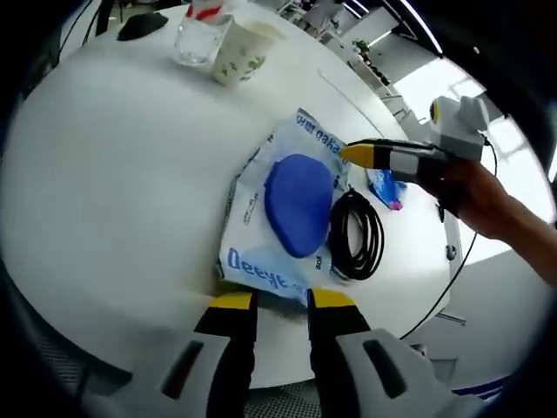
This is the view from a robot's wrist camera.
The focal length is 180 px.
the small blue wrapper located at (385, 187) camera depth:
13.1 in
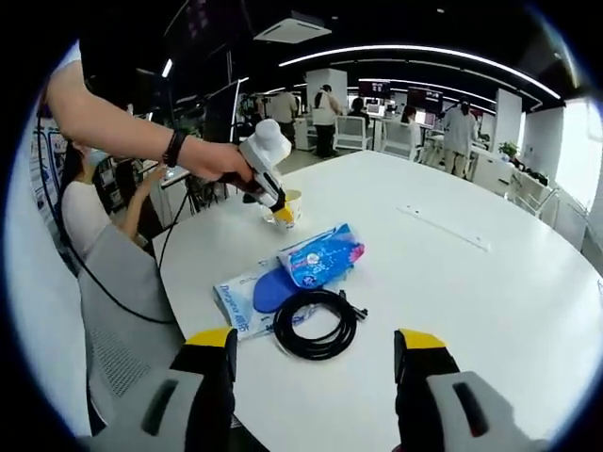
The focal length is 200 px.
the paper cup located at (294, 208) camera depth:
16.2 in
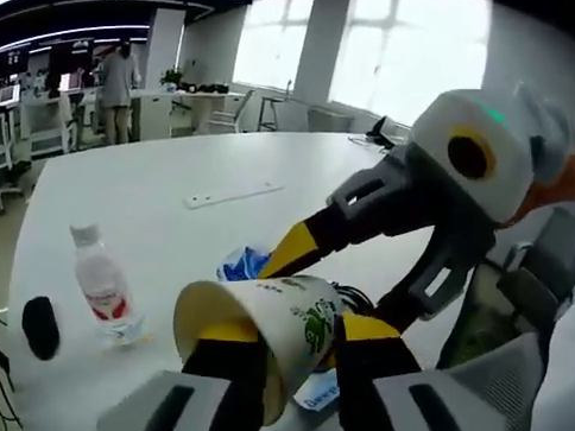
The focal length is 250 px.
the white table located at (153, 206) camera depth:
20.9 in
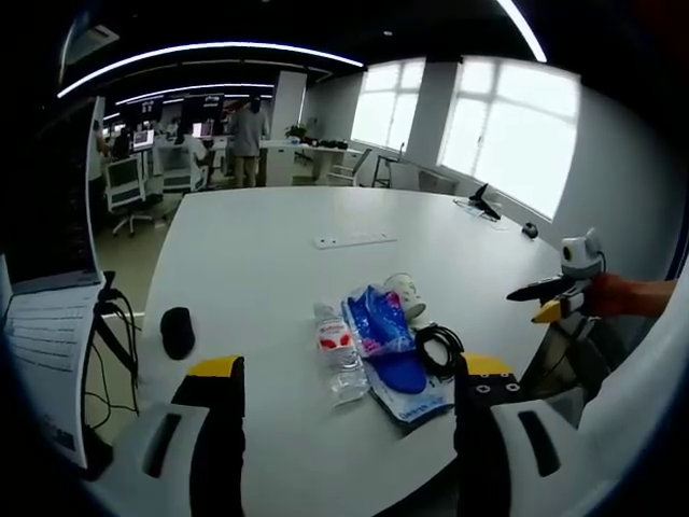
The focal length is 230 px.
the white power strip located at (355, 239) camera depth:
28.0 in
